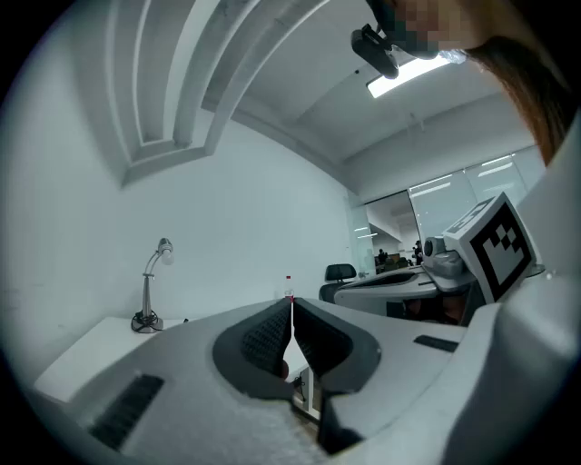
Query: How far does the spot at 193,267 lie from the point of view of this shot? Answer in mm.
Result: 685 millimeters.
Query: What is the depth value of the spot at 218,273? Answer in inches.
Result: 30.3 inches.
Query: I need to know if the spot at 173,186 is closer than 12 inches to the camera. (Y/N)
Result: N.
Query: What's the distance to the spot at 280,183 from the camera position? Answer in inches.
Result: 50.1 inches.
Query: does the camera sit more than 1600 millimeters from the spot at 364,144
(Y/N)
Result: Y.
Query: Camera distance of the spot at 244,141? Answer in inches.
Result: 43.5 inches.
